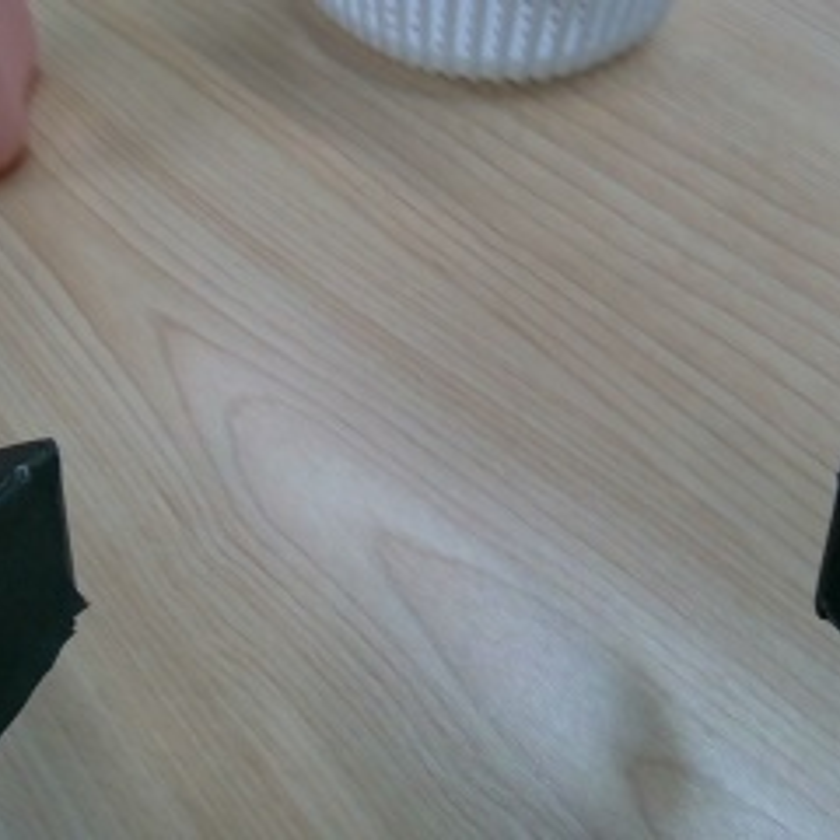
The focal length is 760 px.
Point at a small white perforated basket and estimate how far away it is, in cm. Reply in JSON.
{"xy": [474, 40], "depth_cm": 20.0}
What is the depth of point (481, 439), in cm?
15.5
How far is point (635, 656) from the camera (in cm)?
13.2
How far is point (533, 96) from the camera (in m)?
0.21
